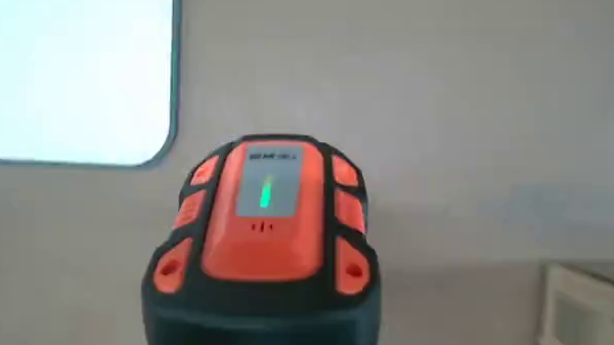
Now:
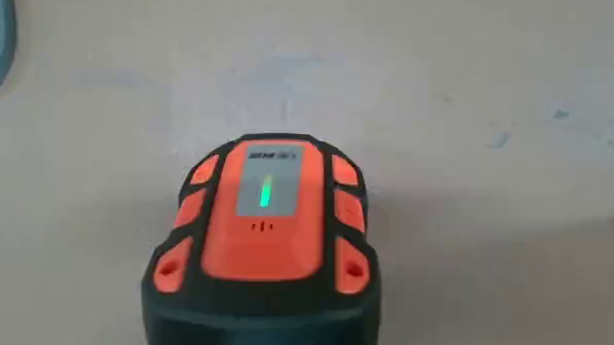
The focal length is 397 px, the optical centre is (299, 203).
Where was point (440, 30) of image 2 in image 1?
[410, 148]
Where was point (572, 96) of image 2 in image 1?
[482, 190]
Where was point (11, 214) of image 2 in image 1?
[159, 230]
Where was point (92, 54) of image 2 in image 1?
[215, 145]
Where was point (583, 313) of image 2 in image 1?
[481, 314]
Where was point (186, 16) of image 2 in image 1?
[270, 129]
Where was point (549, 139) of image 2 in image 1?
[467, 213]
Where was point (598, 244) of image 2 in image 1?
[492, 274]
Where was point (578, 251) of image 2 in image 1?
[481, 278]
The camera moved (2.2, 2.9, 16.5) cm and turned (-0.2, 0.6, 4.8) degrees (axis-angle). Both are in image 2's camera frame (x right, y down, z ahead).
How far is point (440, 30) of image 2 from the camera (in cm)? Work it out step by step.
Match in image 1: (410, 148)
Lens distortion: small
With the camera's turn undone = (410, 148) rotated by (0.2, -0.6, -4.8) degrees = (401, 138)
Disparity in y = 138 - 30 = 108 px
Pixels from centre = 138 - 203 = -65 px
Depth = (focal length · move down - pixels from centre · move ahead) / disparity = (397 · 2.9 - (-65) · 16.5) / 108 = (1151.3 - (-1072.5)) / 108 = 2223.8 / 108 = 20.6 cm
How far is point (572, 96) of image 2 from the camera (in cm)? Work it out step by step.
Match in image 1: (482, 190)
Lens distortion: small
With the camera's turn undone = (482, 190) rotated by (0.2, -0.6, -4.8) degrees = (475, 174)
Disparity in x = 475 - 572 = -97 px
Pixels from centre = 475 - 299 = 176 px
Depth = (focal length · move right - pixels from centre · move ahead) / disparity = (397 · 2.2 - 176 · 16.5) / (-97) = (873.4 - 2904) / (-97) = -2030.6 / (-97) = 20.9 cm
